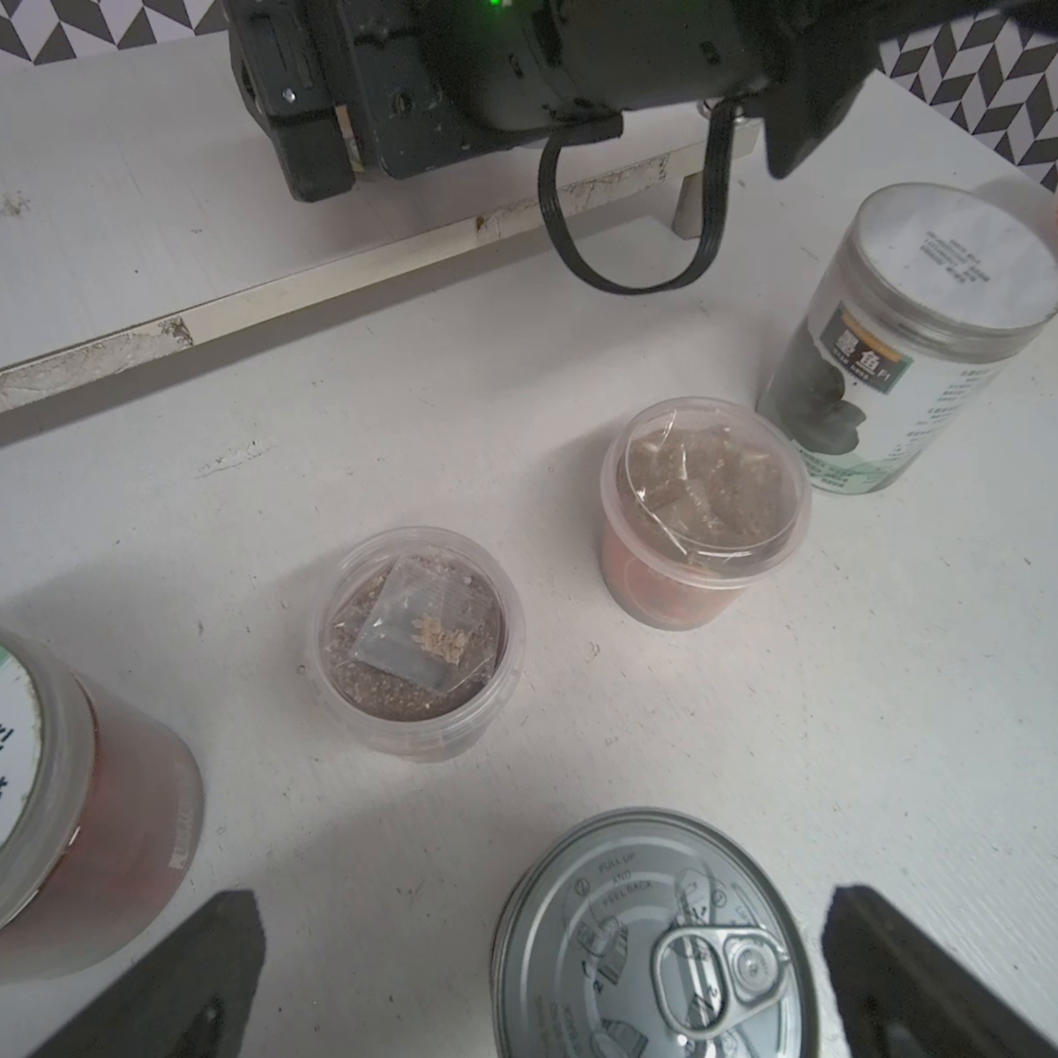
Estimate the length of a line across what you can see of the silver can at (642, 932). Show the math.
Real size ≈ 7.4 cm
Edge pixels: (495, 932), (798, 932)
Size in pixels = 798 − 495 = 303 px
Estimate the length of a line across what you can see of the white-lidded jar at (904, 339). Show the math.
Real size ≈ 7.7 cm
Edge pixels: (828, 265), (967, 400)
Size in pixels = √((967 − 828)² + (400 − 265)²) = 194 px
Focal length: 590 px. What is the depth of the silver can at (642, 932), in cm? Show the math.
Depth = focal length × real size / size in pixels = 590 × 7.4 / 303 = 14.4 cm
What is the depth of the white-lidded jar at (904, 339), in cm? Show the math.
Depth = focal length × real size / size in pixels = 590 × 7.7 / 194 = 23.4 cm
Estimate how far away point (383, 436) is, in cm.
29.8
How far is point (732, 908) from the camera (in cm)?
14.7
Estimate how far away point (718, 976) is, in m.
0.140
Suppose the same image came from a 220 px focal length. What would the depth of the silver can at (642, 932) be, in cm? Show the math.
Depth = focal length × real size / size in pixels = 220 × 7.4 / 303 = 5.4 cm
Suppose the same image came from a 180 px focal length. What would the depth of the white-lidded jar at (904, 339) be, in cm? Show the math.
Depth = focal length × real size / size in pixels = 180 × 7.7 / 194 = 7.1 cm
